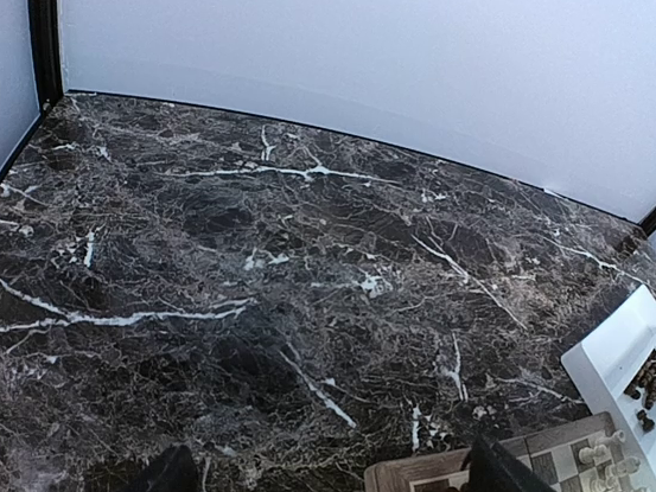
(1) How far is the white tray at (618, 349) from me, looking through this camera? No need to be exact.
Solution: 0.44 m
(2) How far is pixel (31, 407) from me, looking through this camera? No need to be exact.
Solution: 0.22 m
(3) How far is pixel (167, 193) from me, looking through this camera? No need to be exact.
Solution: 0.39 m
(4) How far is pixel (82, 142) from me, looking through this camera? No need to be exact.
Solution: 0.40 m
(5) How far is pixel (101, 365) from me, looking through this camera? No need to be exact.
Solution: 0.26 m
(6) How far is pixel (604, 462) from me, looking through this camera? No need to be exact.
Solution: 0.30 m
